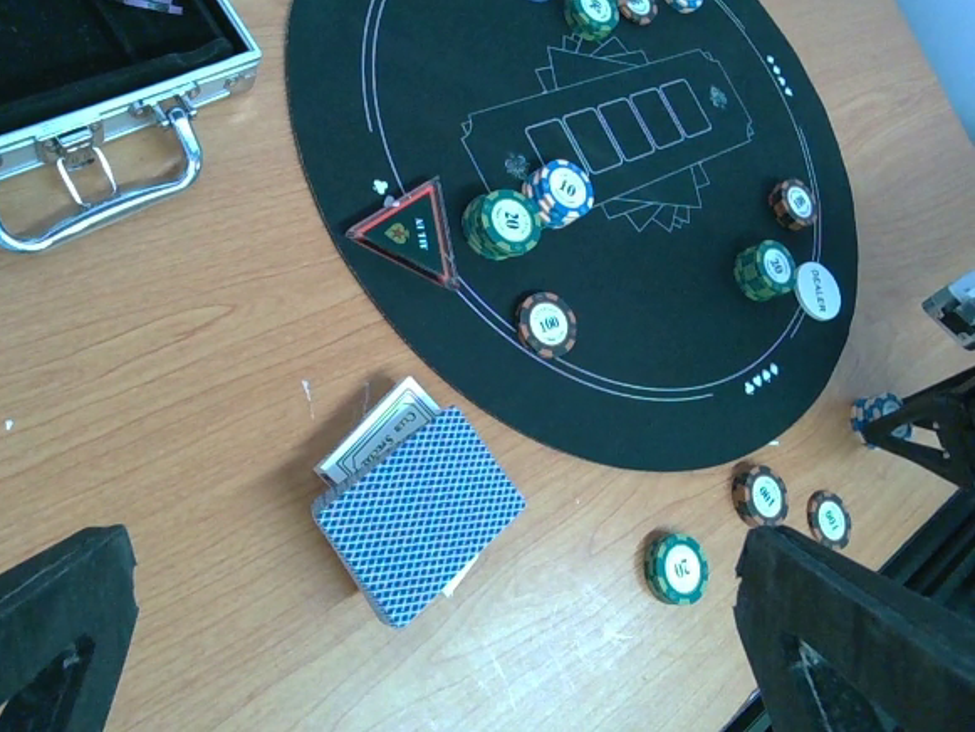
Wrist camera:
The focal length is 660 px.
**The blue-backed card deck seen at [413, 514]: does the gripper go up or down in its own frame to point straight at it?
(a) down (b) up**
(a)

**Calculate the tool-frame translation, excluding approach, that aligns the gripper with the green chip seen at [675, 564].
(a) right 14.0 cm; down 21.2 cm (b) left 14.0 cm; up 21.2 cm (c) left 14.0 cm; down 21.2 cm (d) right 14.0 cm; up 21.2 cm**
(a)

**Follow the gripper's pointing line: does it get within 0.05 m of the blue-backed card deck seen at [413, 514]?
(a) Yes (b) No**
(b)

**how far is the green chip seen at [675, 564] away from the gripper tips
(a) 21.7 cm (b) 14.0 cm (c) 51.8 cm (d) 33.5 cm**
(d)

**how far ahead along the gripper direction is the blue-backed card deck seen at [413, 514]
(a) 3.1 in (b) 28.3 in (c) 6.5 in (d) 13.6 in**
(c)

